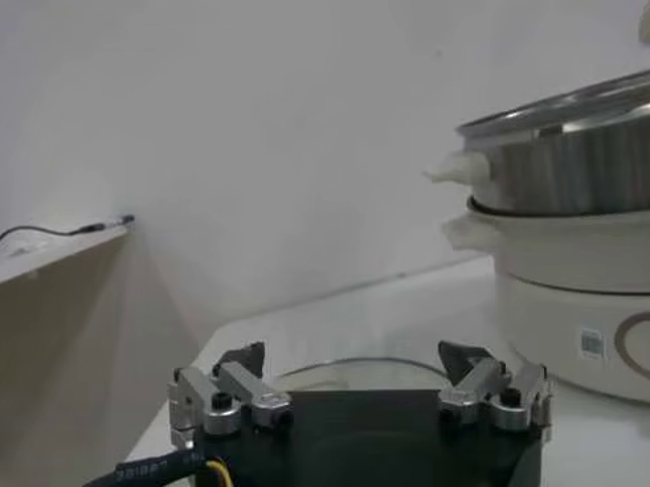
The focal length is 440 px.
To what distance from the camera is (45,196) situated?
731 millimetres

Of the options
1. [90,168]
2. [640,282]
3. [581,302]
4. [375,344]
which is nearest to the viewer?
[640,282]

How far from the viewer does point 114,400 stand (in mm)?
809

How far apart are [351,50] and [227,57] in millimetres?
190

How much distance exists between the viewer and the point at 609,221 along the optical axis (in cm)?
26.5

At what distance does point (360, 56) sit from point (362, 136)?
0.118 m

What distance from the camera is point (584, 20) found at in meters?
0.625

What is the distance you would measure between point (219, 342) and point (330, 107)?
1.306 ft

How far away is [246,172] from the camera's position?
70.2 centimetres

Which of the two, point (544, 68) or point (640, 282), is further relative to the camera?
point (544, 68)

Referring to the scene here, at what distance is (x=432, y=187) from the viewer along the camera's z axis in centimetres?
69.0

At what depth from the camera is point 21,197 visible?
0.734m

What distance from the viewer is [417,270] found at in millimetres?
721

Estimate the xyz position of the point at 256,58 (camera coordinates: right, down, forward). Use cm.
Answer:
(-10.5, -28.0, 66.3)

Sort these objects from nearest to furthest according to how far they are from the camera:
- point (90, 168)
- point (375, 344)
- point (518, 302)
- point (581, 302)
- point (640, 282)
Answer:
point (640, 282)
point (581, 302)
point (518, 302)
point (375, 344)
point (90, 168)

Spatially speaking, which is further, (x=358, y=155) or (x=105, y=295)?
(x=105, y=295)

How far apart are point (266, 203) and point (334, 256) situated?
141mm

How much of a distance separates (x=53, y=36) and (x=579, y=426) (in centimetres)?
83.7

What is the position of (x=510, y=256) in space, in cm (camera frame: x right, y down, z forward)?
(15.1, 1.0, 35.2)

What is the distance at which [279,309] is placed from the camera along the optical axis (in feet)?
2.427

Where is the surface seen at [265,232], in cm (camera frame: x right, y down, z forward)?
(-9.8, -1.9, 72.2)

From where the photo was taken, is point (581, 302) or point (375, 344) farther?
point (375, 344)

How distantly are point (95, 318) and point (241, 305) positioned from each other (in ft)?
0.875
